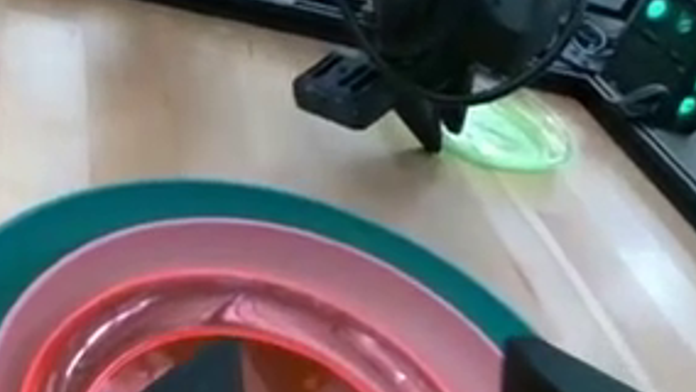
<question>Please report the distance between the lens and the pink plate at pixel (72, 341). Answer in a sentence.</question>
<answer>The camera depth at the pink plate at pixel (72, 341) is 247 millimetres.</answer>
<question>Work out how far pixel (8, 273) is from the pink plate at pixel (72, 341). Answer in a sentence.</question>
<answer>A straight line from pixel (8, 273) to the pink plate at pixel (72, 341) would be 34 millimetres long.</answer>
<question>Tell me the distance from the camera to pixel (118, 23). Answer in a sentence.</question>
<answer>From where the picture was taken, pixel (118, 23) is about 520 millimetres away.</answer>
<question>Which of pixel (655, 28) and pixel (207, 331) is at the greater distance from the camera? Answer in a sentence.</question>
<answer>Ranking pixel (655, 28) and pixel (207, 331) by depth, the farther comes out as pixel (655, 28).</answer>
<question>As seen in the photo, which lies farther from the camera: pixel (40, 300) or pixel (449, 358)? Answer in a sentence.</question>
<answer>Between pixel (40, 300) and pixel (449, 358), the object deeper in the scene is pixel (449, 358).</answer>
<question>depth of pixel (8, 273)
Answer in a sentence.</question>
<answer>Looking through the camera, pixel (8, 273) is about 256 millimetres away.</answer>
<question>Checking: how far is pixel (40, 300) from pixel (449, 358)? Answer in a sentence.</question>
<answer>Pixel (40, 300) and pixel (449, 358) are 153 millimetres apart.</answer>
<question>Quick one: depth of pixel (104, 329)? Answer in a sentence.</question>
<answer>In this image, the depth of pixel (104, 329) is roughly 260 millimetres.</answer>
